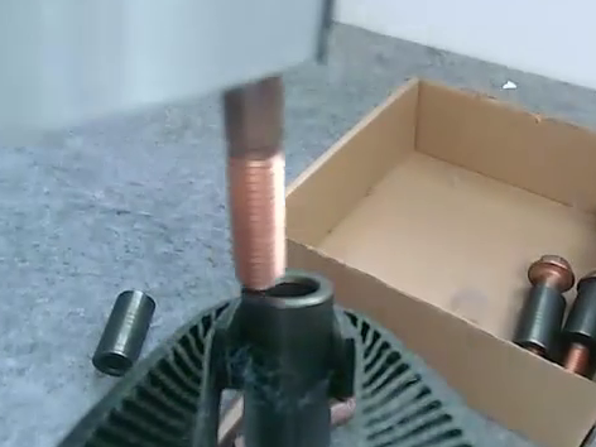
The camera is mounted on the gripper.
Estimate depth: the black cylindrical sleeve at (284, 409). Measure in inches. 4.3 inches
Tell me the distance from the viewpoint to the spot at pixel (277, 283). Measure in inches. 4.2 inches
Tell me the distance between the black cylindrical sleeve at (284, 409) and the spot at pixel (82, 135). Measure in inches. 13.1 inches
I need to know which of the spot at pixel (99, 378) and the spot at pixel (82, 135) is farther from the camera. The spot at pixel (82, 135)
